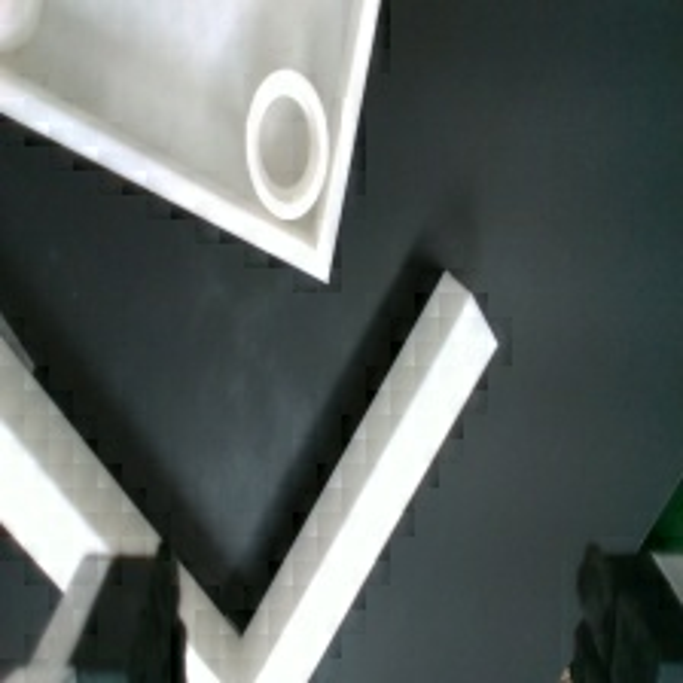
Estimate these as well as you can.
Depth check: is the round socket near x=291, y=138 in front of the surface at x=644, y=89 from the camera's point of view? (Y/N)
Y

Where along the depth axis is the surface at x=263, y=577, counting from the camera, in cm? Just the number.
24.7

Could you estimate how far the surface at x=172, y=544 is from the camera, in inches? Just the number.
9.2

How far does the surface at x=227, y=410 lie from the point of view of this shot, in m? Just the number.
0.229

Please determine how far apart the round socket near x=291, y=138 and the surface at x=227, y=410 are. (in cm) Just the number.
7.8

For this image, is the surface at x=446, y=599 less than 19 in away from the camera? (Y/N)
Y

